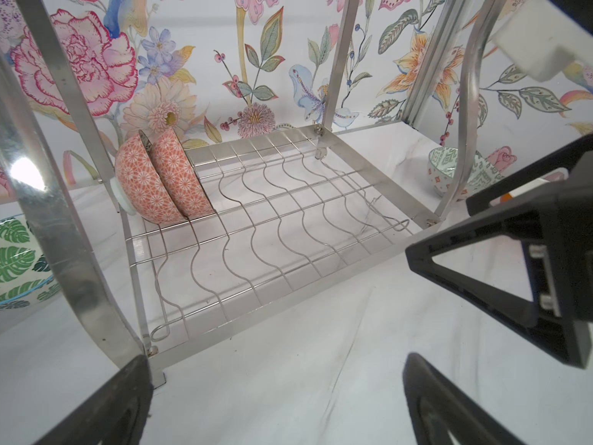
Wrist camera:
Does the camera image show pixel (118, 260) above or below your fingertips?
above
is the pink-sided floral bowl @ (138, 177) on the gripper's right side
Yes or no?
no
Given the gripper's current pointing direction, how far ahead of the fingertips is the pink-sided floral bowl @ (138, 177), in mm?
207
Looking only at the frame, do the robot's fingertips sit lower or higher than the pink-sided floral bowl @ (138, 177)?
lower
